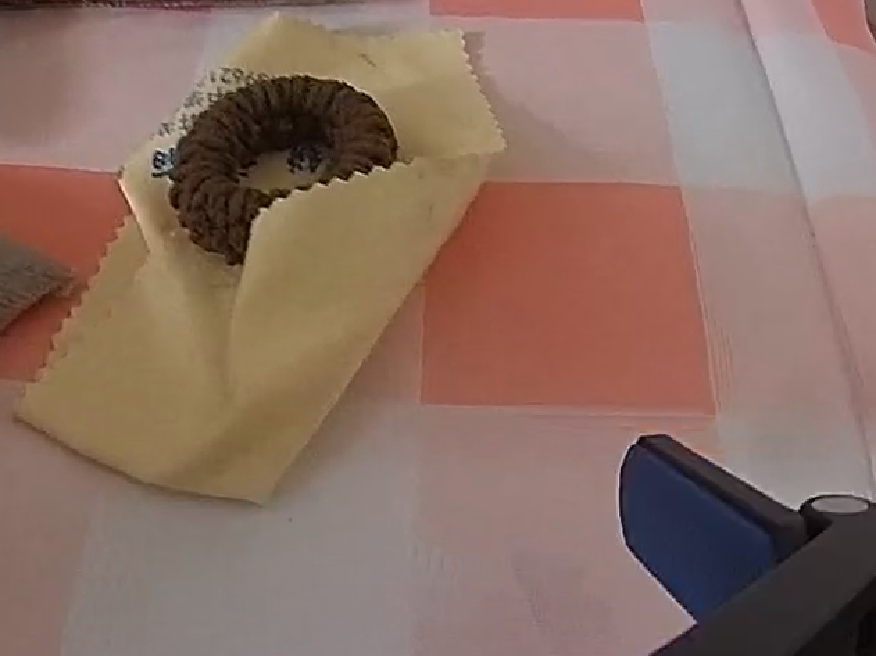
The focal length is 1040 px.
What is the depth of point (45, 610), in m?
0.162
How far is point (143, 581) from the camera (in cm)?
16.5
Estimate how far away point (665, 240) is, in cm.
21.0
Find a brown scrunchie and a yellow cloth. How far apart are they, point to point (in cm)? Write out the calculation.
Brown scrunchie: at (283, 114), depth ≈ 21.9 cm
Yellow cloth: at (190, 370), depth ≈ 19.0 cm
Offset in the image plane ≈ 5.3 cm
Depth offset = 21.9 - 19.0 = 2.9 cm
Distance = sqrt(offset in the image plane^2 + depth offset^2) = sqrt(5.3^2 + 2.9^2) = 6.0 cm
